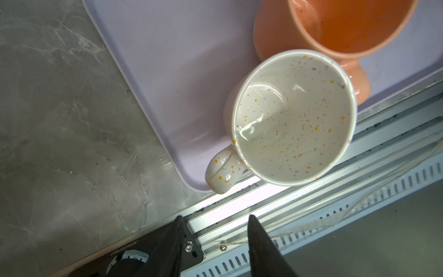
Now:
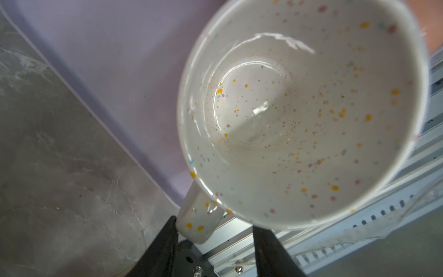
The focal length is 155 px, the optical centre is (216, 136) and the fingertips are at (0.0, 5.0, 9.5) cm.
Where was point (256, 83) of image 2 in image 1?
[262, 100]
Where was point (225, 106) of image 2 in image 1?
[239, 111]
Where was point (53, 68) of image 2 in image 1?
[112, 53]
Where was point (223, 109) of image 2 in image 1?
[237, 114]
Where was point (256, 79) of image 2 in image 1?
[263, 98]
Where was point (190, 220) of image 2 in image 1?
[221, 174]
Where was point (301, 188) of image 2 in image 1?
[288, 168]
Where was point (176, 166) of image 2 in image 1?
[190, 151]
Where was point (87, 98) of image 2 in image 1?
[132, 82]
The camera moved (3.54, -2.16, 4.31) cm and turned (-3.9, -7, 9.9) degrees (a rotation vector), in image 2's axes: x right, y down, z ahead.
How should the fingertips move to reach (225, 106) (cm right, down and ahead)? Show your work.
Match in image 1: (239, 111)
Lens distortion: small
With the camera's turn undone = (239, 111) rotated by (3.9, 7, -9.9) degrees = (253, 94)
Shift in x = 253 - 225 = 28 px
Pixels from centre = 253 - 216 = 37 px
Depth = (focal length * move right - pixels from centre * move ahead) / shift = (155 * 3.54 - 37 * 4.31) / 28 = (548.7 - 159.47) / 28 = 389.23 / 28 = 13.9 cm
Right of the camera: about 0.8 cm
Down from the camera: about -2.5 cm
From the fingertips = (right, down, depth) - fingertips = (0.8, -2.5, 13.9) - (0.0, 5.0, 9.5) = (0.8, -7.5, 4.4) cm
Would closing now pinch that exact spot? no
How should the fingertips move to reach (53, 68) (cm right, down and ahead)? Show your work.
Match in image 1: (112, 53)
Lens distortion: small
With the camera's turn undone = (112, 53) rotated by (3.9, 7, -9.9) degrees = (122, 63)
Shift in x = 122 - 53 = 69 px
Pixels from centre = 122 - 216 = -94 px
Depth = (focal length * move right - pixels from centre * move ahead) / shift = (155 * 3.54 - (-94) * 4.31) / 69 = (548.7 - (-405.14)) / 69 = 953.84 / 69 = 13.8 cm
Right of the camera: about -14.5 cm
Down from the camera: about -5.6 cm
From the fingertips = (right, down, depth) - fingertips = (-14.5, -5.6, 13.8) - (0.0, 5.0, 9.5) = (-14.5, -10.6, 4.3) cm
Would closing now pinch that exact spot? no
